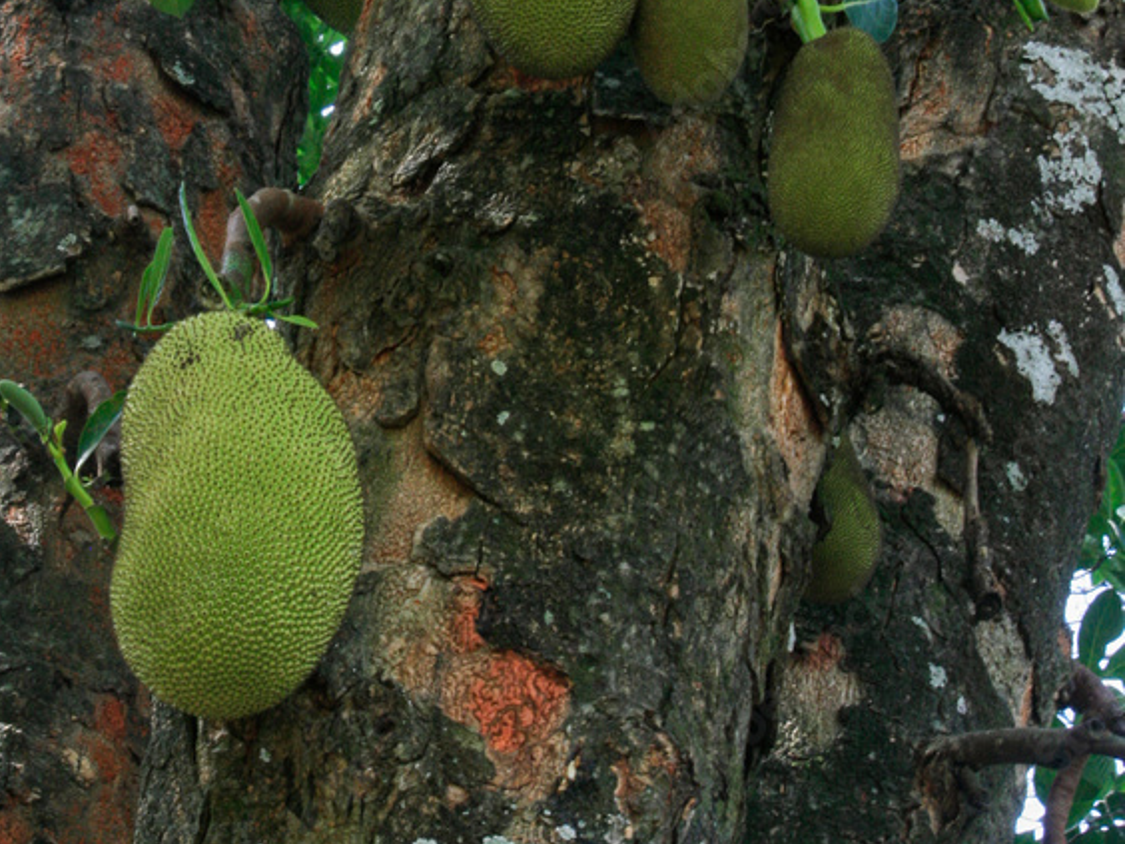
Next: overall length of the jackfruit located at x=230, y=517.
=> about 0.25 meters
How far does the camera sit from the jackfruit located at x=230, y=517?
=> about 1.67 meters
